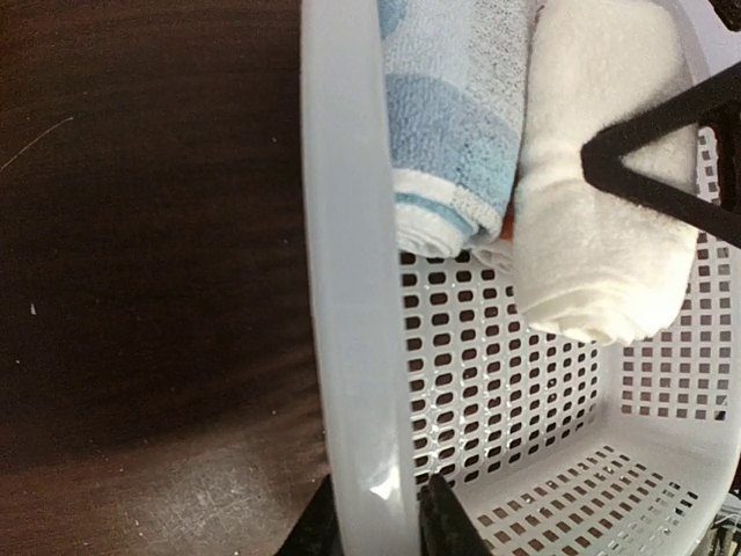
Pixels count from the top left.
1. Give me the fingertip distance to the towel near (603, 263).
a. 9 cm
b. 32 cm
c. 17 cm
a
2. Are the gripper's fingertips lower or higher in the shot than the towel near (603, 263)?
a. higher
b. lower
b
